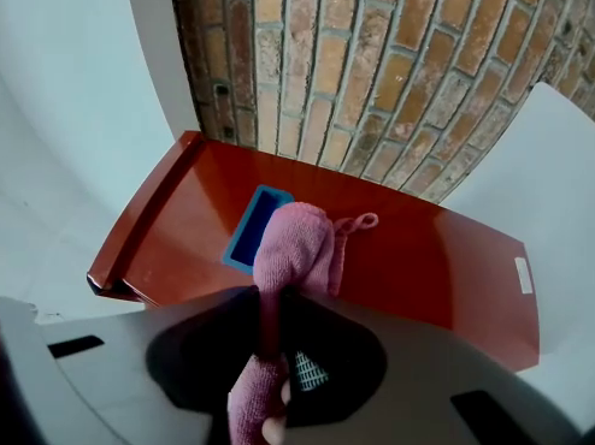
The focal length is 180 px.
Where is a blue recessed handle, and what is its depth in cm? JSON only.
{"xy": [255, 225], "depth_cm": 14.9}
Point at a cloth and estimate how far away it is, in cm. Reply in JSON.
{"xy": [300, 248], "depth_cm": 10.4}
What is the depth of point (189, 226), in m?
0.146
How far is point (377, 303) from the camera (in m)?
0.113
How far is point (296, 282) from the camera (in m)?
0.102
